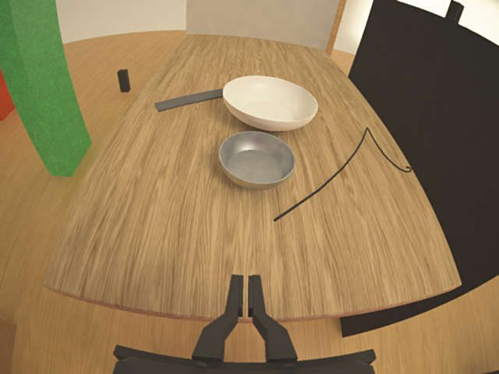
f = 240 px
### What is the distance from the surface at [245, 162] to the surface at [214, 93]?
226 mm

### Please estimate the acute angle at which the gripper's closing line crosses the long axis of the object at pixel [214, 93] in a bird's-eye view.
32 deg

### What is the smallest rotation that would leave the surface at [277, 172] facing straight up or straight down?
2 deg

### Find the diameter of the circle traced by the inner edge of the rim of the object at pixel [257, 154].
103 mm

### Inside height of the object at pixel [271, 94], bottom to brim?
43 mm

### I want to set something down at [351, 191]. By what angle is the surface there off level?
0 deg

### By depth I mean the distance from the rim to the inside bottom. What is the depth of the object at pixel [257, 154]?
26 mm

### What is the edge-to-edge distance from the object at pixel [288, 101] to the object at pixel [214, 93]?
35 mm

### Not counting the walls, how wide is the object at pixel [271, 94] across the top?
174 mm

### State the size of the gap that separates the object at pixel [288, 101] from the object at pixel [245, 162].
15 mm

